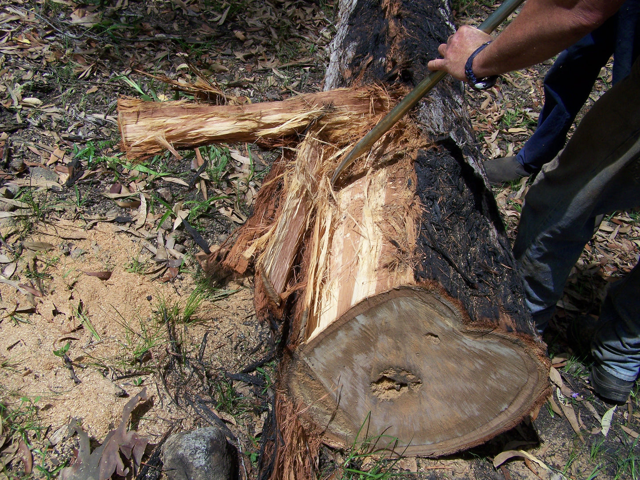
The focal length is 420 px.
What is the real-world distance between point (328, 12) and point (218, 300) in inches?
136

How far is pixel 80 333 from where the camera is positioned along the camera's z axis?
214 cm

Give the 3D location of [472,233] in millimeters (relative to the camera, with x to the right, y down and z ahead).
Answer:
(623, -28, 1711)

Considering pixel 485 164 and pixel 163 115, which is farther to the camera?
pixel 485 164

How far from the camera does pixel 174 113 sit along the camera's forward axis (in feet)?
5.95

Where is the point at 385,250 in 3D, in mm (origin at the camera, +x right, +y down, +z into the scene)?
(244, 40, 1550)

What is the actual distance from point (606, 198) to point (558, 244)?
28 centimetres

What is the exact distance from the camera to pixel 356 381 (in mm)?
1689

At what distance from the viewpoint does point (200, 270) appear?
2.51 meters

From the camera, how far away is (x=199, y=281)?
2465 millimetres

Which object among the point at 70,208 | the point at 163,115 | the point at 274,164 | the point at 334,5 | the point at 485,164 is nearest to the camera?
the point at 163,115

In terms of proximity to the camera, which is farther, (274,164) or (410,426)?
(274,164)

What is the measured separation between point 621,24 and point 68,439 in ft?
10.3

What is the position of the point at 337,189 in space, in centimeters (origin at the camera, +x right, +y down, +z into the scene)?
(8, -23, 194)

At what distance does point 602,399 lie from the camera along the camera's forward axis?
7.59 ft

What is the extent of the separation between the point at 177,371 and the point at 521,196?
272cm

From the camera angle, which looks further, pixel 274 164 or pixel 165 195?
pixel 165 195

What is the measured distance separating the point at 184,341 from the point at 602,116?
7.11ft

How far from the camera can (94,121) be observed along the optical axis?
3072 mm

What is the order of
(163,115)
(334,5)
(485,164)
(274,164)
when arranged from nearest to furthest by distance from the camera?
(163,115)
(274,164)
(485,164)
(334,5)

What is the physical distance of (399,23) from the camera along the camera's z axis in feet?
7.32

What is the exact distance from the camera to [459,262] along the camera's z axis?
156 centimetres

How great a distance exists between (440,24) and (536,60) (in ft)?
4.11
